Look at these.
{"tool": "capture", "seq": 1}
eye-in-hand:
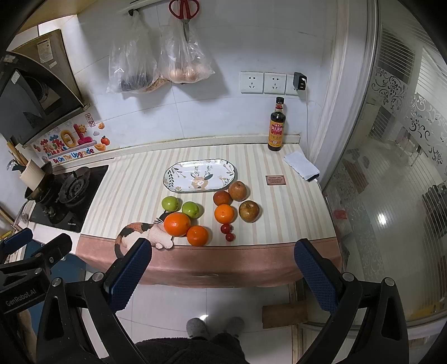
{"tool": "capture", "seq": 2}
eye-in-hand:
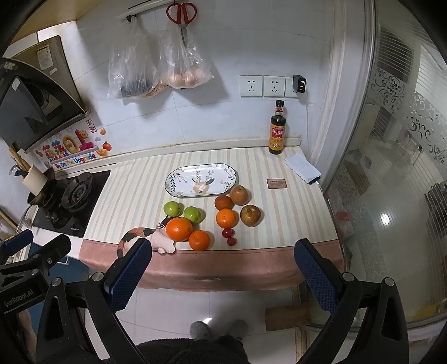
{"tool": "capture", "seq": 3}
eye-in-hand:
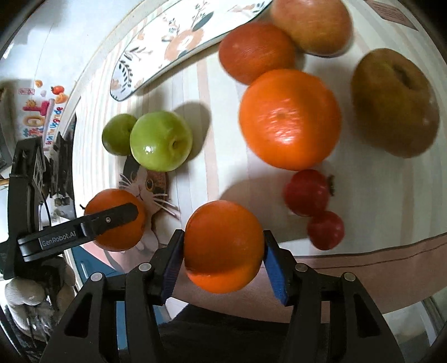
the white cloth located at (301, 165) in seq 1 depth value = 65.4 centimeters.
